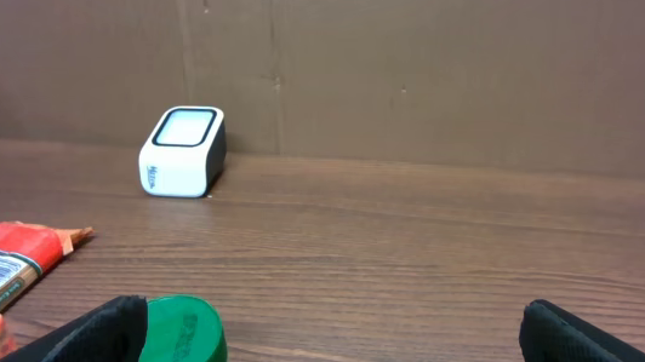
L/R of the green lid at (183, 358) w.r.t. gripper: Left.
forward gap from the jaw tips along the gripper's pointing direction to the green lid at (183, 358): 7.0 centimeters.
